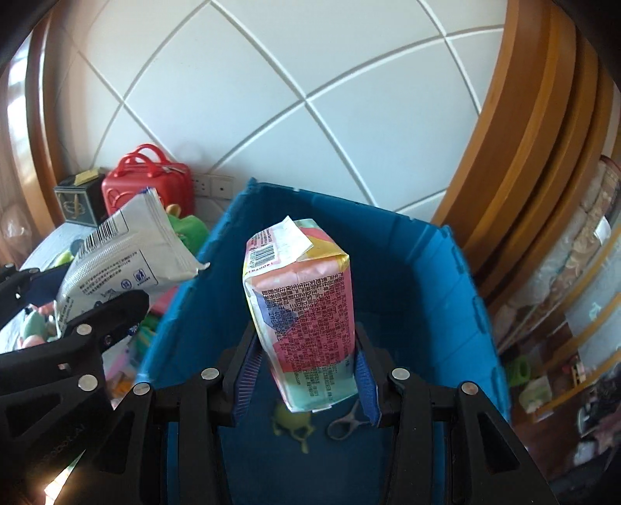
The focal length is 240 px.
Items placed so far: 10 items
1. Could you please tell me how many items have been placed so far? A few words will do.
10 items so far
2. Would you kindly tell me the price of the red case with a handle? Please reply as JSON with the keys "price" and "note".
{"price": null, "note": "The price can't be told from the photo."}
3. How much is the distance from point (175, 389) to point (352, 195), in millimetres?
~545 millimetres
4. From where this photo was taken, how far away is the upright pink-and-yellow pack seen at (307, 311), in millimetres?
90 millimetres or so.
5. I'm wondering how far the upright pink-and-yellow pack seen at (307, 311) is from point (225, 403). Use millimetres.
~46 millimetres
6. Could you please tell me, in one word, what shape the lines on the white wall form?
Diamonds
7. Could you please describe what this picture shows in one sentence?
A black two-armed gripper holds a colourful printed pack over an open blue bin, while another black gripper at the left is by a white packet, with a white tiled wall behind.
